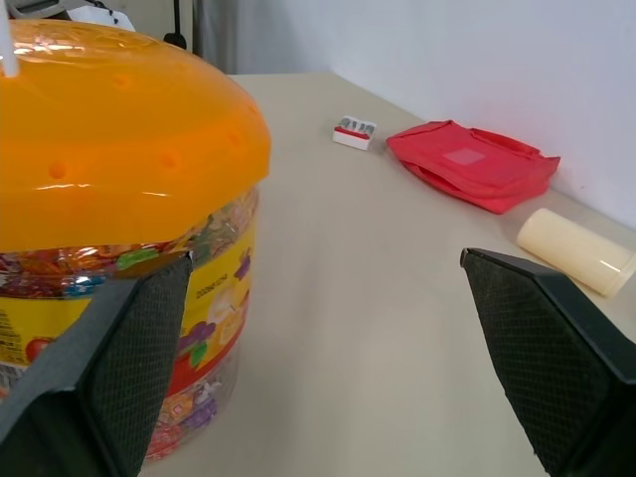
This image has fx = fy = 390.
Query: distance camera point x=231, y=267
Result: Approximately 16.2 cm
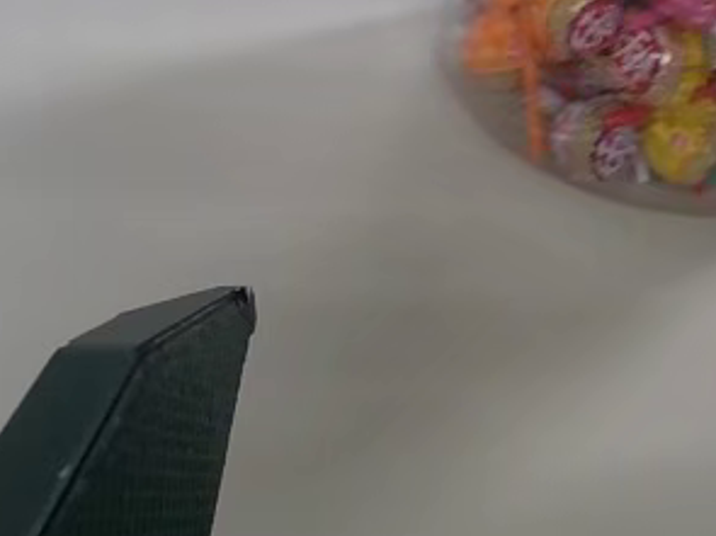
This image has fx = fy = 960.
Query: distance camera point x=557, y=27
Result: Approximately 22.9 cm
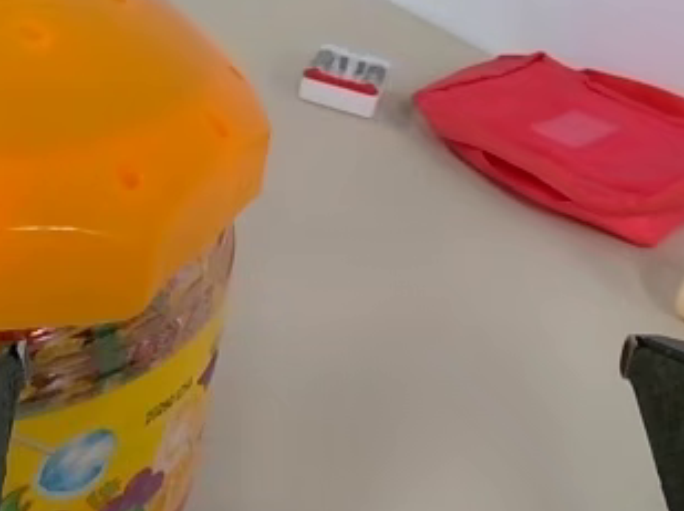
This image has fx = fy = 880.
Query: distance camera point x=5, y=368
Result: Approximately 9.4 cm
